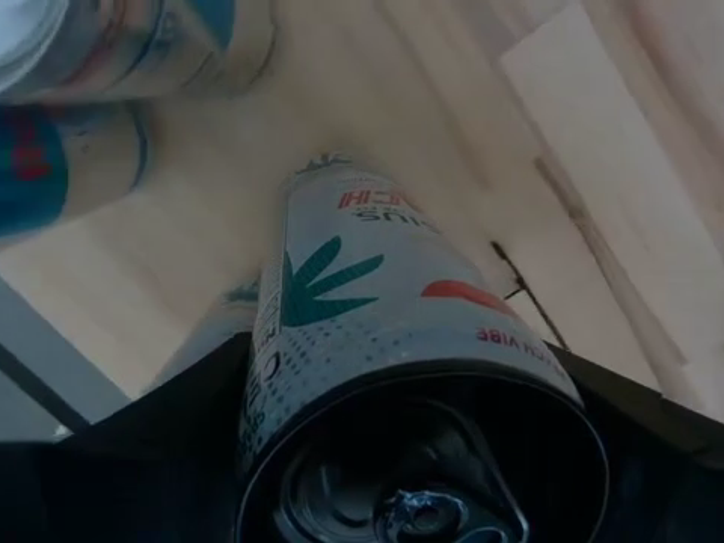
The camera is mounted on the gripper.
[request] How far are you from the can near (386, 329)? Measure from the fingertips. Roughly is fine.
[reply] 4 centimetres.
